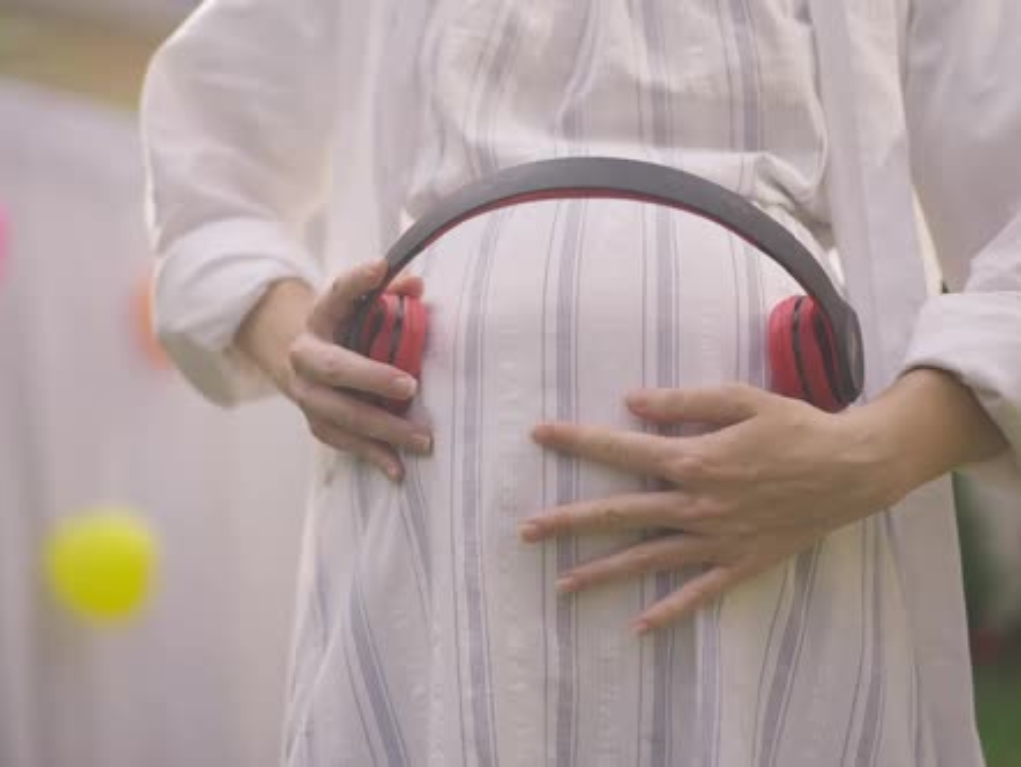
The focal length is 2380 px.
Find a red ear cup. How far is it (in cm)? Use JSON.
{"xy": [802, 354], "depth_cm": 119.6}
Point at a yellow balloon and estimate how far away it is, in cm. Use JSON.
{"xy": [102, 562], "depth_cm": 391.3}
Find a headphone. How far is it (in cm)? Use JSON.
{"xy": [791, 324], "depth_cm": 119.2}
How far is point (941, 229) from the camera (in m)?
1.361
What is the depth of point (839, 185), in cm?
130.8
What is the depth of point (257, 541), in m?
4.574
